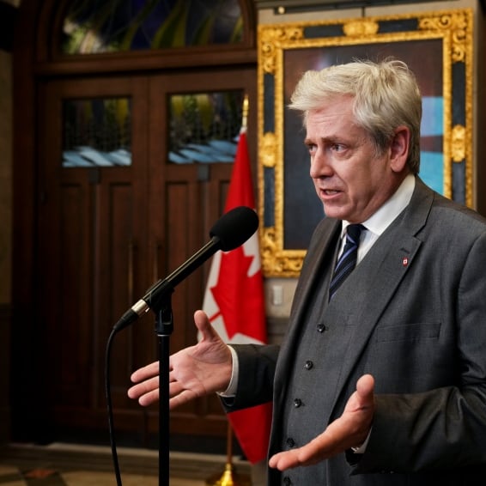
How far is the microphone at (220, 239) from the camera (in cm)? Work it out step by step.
Opposite edges: (115, 332), (243, 205)
Actual size across the line of sight ≈ 34.7 cm
Size in pixels = sqrt((243 - 115)^2 + (332 - 205)^2) = 180 px
Focal length ≈ 730 px
Depth = focal length * actual size / size in pixels = 730 * 34.7 / 180 = 140.7 cm
